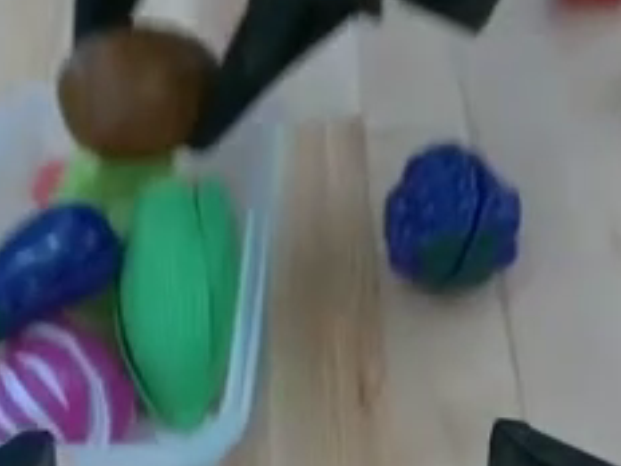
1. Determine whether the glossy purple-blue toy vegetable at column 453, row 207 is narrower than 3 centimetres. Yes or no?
no
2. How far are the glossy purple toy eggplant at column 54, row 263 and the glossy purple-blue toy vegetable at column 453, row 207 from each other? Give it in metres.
~0.139 metres
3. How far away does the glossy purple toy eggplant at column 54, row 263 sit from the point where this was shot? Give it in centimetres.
It's about 29.9 centimetres away.
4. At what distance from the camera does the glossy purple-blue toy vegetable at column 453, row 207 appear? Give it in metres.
It's 0.301 metres away.
